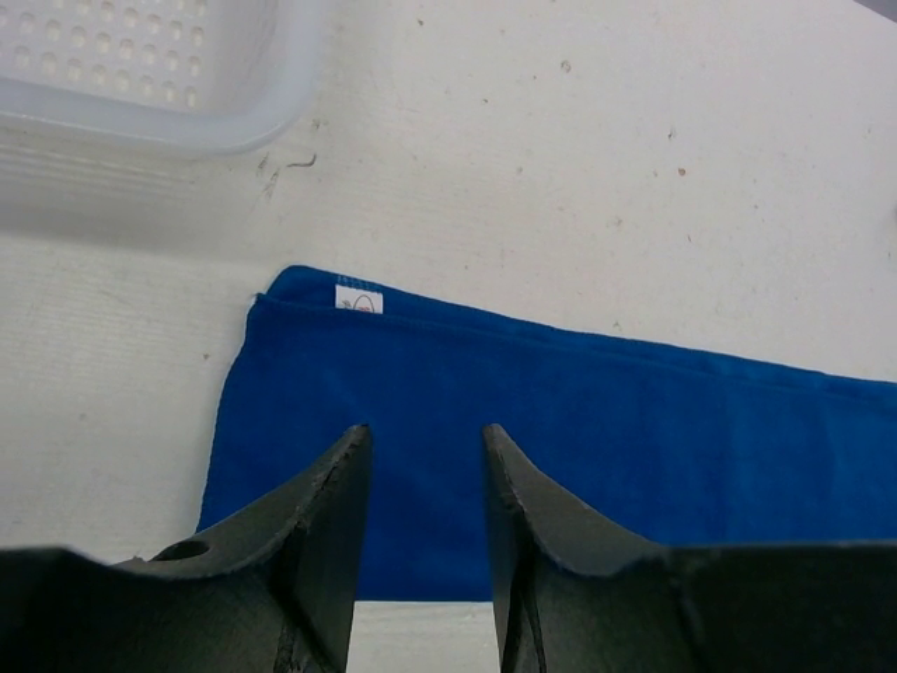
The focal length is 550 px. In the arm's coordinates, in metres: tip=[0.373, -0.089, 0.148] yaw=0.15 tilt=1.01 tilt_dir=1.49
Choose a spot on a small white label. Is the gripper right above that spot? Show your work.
Small white label: at (351, 297)
Going straight down, the gripper lands at: (345, 420)
Error right in the picture: about 0.001 m
Error up in the picture: about 0.062 m
Picture right, in the arm's axes = (cos(yaw), sin(yaw)) = (cos(0.15), sin(0.15)) = (0.989, 0.149)
Picture up, in the arm's axes = (-sin(yaw), cos(yaw)) = (-0.149, 0.989)
Move = error right * picture right + error up * picture up = 0.001 * (0.989, 0.149) + 0.062 * (-0.149, 0.989) = (-0.008, 0.061) m
Target = tip + move = (0.373, -0.089) + (-0.008, 0.061) = (0.365, -0.028) m
Length of the move = sqrt((-0.008)^2 + 0.061^2) = 0.062 m
Lined up (within 0.02 m)? 0.062 >= 0.02, so no
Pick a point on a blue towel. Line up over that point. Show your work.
Blue towel: at (695, 447)
Going straight down, the gripper lands at: (345, 420)
Error right in the picture: about 0.227 m
Error up in the picture: about -0.019 m
Picture right, in the arm's axes = (cos(yaw), sin(yaw)) = (cos(0.15), sin(0.15)) = (0.989, 0.149)
Picture up, in the arm's axes = (-sin(yaw), cos(yaw)) = (-0.149, 0.989)
Move = error right * picture right + error up * picture up = 0.227 * (0.989, 0.149) + (-0.019) * (-0.149, 0.989) = (0.227, 0.015) m
Target = tip + move = (0.373, -0.089) + (0.227, 0.015) = (0.600, -0.074) m
Length of the move = sqrt(0.227^2 + 0.015^2) = 0.227 m
Lined up before moving (within 0.02 m)? 0.227 >= 0.02, so no
